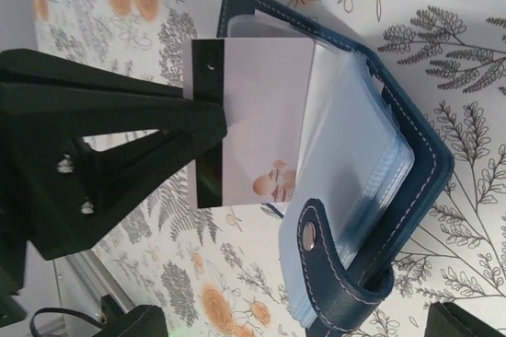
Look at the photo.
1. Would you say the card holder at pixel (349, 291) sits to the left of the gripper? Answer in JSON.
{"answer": false}
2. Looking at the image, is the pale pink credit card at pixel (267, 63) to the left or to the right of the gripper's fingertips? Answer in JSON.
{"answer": "left"}
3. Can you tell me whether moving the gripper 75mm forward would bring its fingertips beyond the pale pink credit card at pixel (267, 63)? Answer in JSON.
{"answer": false}
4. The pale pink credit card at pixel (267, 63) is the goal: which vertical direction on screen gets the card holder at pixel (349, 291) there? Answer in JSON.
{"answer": "up"}
